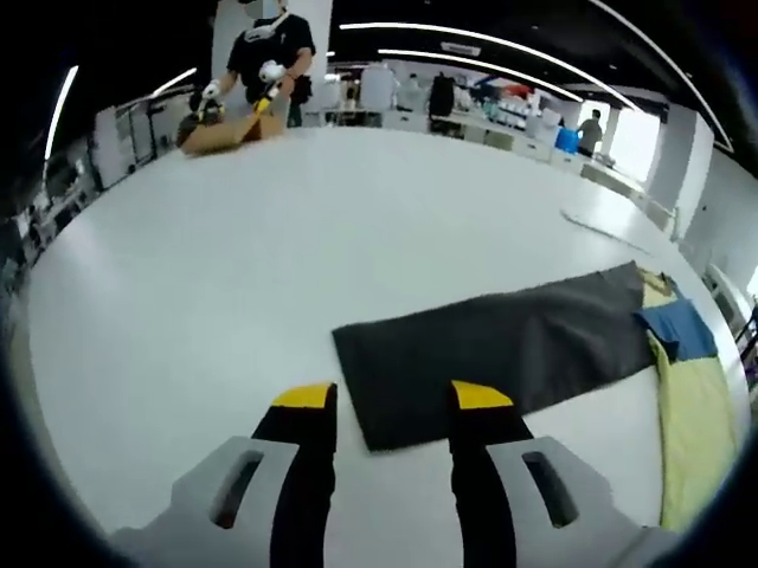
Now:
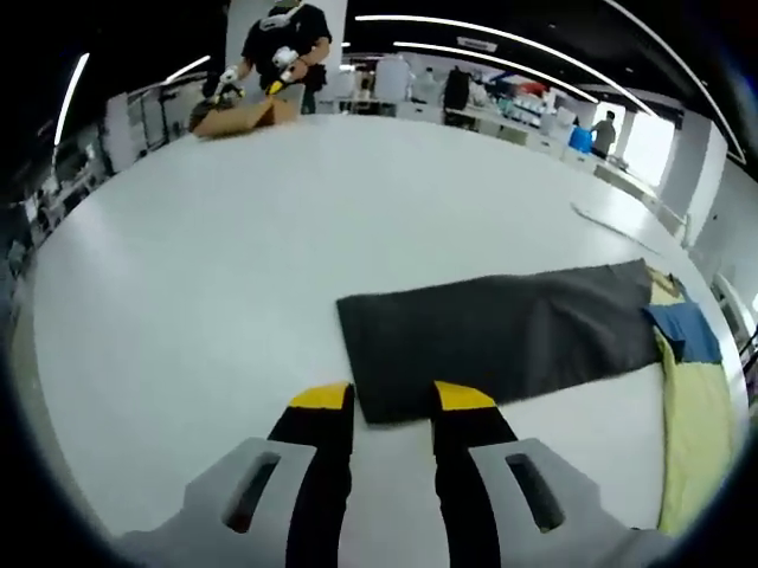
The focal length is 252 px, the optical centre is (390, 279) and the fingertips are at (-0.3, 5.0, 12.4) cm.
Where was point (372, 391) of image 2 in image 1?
[371, 420]
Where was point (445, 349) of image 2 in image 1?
[441, 373]
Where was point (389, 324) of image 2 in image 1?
[386, 352]
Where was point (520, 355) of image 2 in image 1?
[514, 374]
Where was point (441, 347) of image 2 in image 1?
[436, 371]
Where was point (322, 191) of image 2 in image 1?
[311, 209]
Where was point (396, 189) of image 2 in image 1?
[384, 205]
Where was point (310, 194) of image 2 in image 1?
[300, 213]
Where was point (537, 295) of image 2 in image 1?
[529, 311]
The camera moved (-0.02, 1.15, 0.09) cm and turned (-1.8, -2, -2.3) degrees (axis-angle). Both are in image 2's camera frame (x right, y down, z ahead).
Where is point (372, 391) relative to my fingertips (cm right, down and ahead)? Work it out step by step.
Match in image 1: (371, 420)
Lens distortion: too large to triangulate
Depth by eye ≈ 13.0 cm
Right of the camera ≈ -1.0 cm
Down from the camera ≈ 6.2 cm
From the fingertips = (right, down, depth) − fingertips = (-1.0, 6.2, 13.0) − (-0.3, 5.0, 12.4) = (-0.7, 1.2, 0.6) cm
Between the fingers? maybe
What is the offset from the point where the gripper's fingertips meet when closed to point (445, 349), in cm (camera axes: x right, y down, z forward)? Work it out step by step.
Match in image 1: (441, 373)
Lens distortion: too large to triangulate
Depth by eye ≈ 14.9 cm
Right of the camera ≈ 3.4 cm
Down from the camera ≈ 4.3 cm
From the fingertips = (right, down, depth) − fingertips = (3.4, 4.3, 14.9) − (-0.3, 5.0, 12.4) = (3.7, -0.7, 2.5) cm
Between the fingers? no
